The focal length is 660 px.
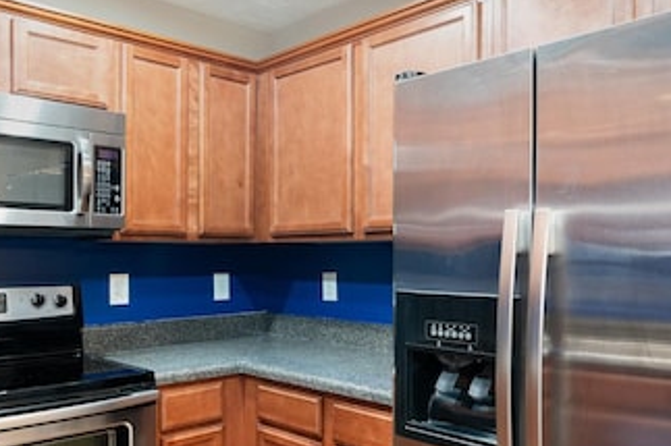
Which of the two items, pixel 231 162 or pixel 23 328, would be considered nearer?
pixel 23 328

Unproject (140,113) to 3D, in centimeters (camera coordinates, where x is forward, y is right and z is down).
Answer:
(266, -78, -43)

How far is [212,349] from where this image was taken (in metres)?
2.89

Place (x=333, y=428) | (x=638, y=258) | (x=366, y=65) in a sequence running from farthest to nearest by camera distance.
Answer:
(x=366, y=65) > (x=333, y=428) > (x=638, y=258)

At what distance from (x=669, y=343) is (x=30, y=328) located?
2.22 meters

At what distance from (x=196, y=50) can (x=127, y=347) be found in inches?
51.6

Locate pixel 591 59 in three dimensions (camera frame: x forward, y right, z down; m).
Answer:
(1.46, 0.53, -0.34)

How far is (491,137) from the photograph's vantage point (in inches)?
63.2

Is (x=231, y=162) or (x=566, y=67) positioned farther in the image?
(x=231, y=162)

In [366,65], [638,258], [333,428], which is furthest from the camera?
[366,65]

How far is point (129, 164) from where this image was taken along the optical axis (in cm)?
263

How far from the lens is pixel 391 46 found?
2547 mm

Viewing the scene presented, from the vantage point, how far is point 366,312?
294 centimetres

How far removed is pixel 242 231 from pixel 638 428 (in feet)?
6.62

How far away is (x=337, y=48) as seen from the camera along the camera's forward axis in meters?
2.74

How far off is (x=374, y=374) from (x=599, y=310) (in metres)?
1.07

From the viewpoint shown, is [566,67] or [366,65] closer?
[566,67]

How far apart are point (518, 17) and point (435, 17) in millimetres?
402

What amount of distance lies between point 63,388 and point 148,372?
0.31m

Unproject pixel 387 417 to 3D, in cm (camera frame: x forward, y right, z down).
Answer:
(201, 16, 61)

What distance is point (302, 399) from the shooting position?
7.51 ft

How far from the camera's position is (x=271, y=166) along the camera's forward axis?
2994mm

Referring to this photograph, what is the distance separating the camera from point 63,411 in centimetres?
196
